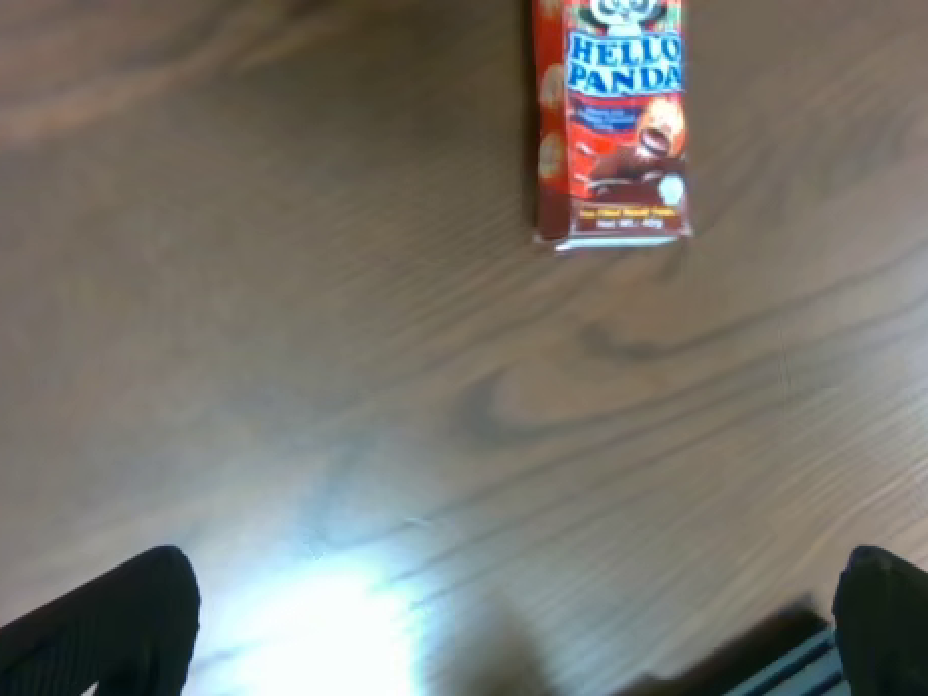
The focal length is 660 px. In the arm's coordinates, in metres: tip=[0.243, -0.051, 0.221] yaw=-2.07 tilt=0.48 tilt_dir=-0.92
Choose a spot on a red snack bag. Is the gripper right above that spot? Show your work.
Red snack bag: at (607, 41)
Spot straight below the gripper: (413, 434)
Error right in the image ~ 0.080 m
Error up in the image ~ 0.179 m
Image right, in the arm's axes = (cos(yaw), sin(yaw)) = (cos(-2.07), sin(-2.07)) = (-0.479, -0.878)
Image up, in the arm's axes = (-sin(yaw), cos(yaw)) = (0.878, -0.479)
Move = error right * image right + error up * image up = 0.080 * (-0.479, -0.878) + 0.179 * (0.878, -0.479) = (0.119, -0.156) m
Target = tip + move = (0.243, -0.051) + (0.119, -0.156) = (0.362, -0.207) m
Length of the move = sqrt(0.119**2 + (-0.156)**2) = 0.196 m
Lined up (within 0.02 m)? 0.196 >= 0.02, so no
